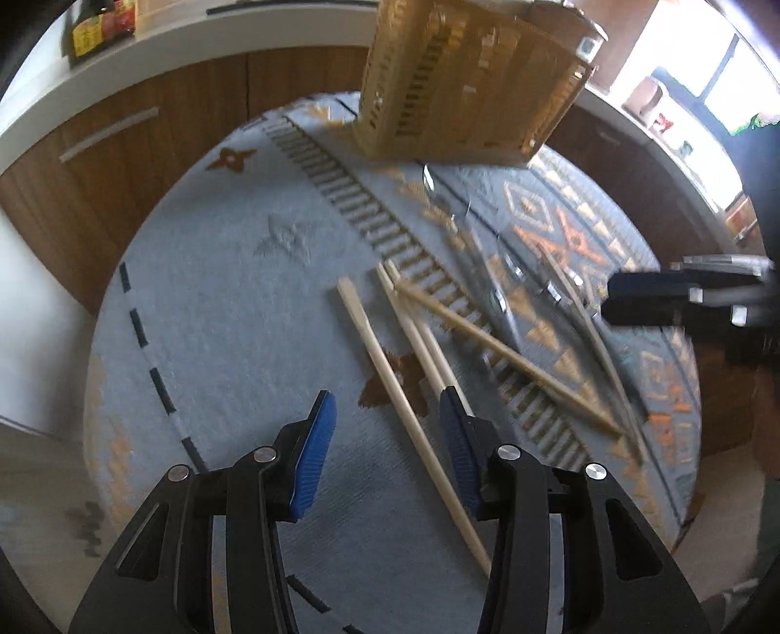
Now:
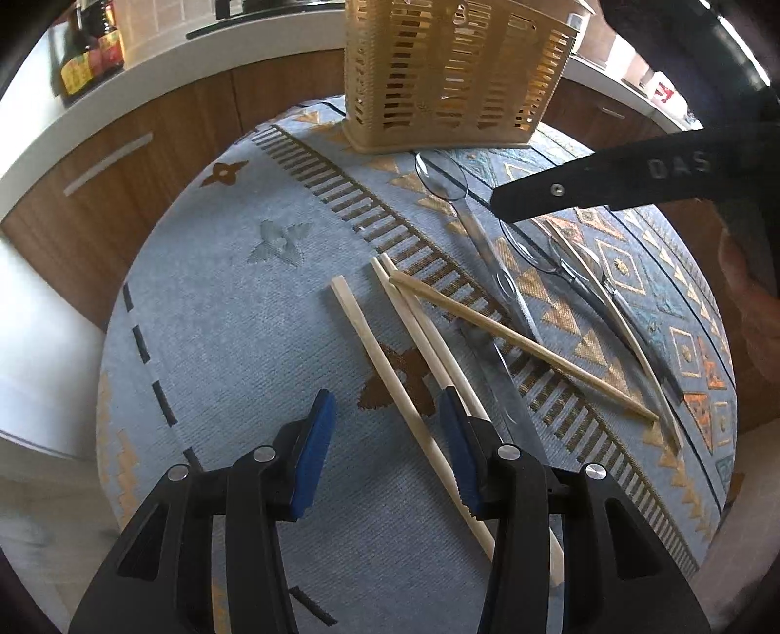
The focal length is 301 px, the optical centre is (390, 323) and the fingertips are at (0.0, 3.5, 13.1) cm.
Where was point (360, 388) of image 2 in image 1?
[360, 389]
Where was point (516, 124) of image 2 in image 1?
[519, 146]
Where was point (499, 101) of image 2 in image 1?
[509, 122]
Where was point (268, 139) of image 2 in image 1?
[278, 129]
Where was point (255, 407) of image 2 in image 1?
[259, 402]
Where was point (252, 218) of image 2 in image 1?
[260, 209]
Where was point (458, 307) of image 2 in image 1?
[454, 318]
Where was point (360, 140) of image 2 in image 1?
[369, 144]
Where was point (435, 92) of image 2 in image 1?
[450, 107]
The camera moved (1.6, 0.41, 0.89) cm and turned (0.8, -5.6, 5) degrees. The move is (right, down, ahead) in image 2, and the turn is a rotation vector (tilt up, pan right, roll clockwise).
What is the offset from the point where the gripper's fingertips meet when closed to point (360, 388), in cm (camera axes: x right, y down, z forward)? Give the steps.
Same point in image 1: (360, 389)
Lens distortion: small
Corrected for the turn = (360, 389) rotated by (-0.8, 5.6, -5) degrees = (395, 394)
Disparity in x = 395 − 360 = 35 px
Pixels from centre = 395 − 390 = 5 px
Depth = (focal length × move right − pixels from centre × move ahead) / disparity = (301 × 1.6 − 5 × 0.89) / 35 = (481.6 − 4.45) / 35 = 477.15 / 35 = 13.6 cm
Right of the camera = (x − centre x) × depth / focal length = (360 − 390) × 13.6 / 301 = -1.4 cm
Down from the camera = (y − centre y) × depth / focal length = (388 − 323) × 13.6 / 301 = 2.9 cm
From the fingertips = (right, down, depth) − fingertips = (-1.4, 2.9, 13.6) − (0.0, 3.5, 13.1) = (-1.4, -0.6, 0.5) cm
Between the fingers? maybe
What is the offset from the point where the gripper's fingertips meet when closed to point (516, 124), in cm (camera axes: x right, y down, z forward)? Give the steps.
Same point in image 1: (519, 146)
Lens distortion: too large to triangulate
Depth ≈ 21.4 cm
Right of the camera ≈ 11.6 cm
Down from the camera ≈ -18.3 cm
From the fingertips = (right, down, depth) − fingertips = (11.6, -18.3, 21.4) − (0.0, 3.5, 13.1) = (11.6, -21.8, 8.3) cm
Between the fingers? no
